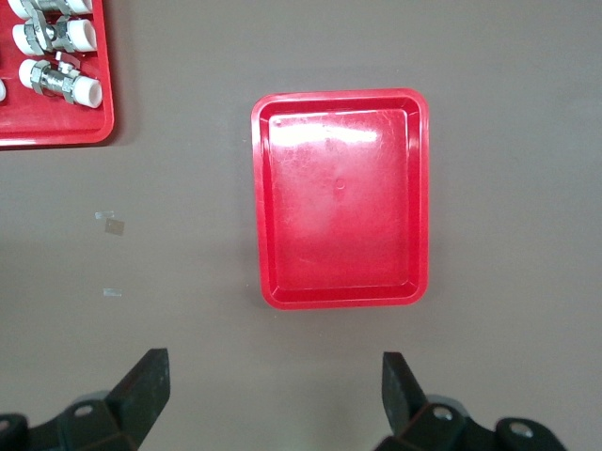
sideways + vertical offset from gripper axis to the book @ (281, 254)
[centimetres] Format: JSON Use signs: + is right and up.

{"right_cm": null, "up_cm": null}

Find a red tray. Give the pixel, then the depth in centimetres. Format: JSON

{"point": [340, 199], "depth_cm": 58.6}

